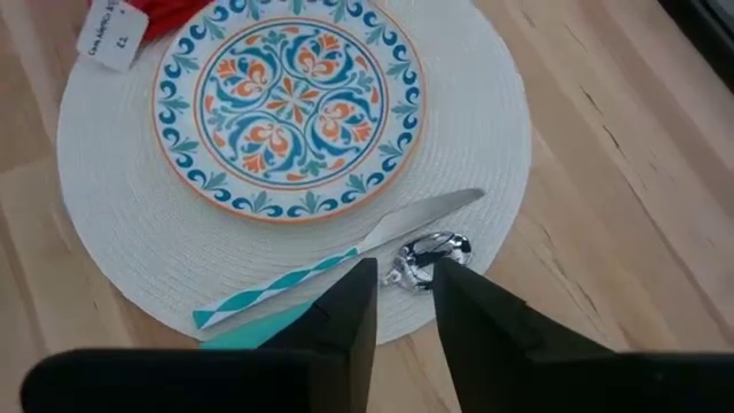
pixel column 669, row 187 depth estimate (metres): 0.306
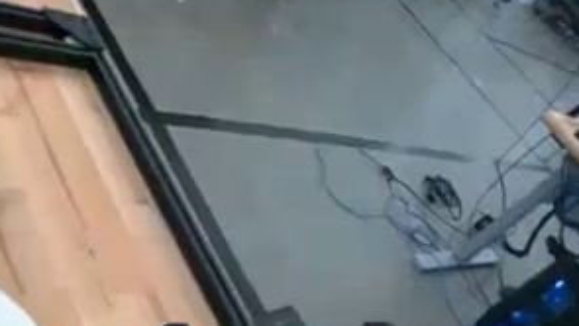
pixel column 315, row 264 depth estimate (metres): 2.227
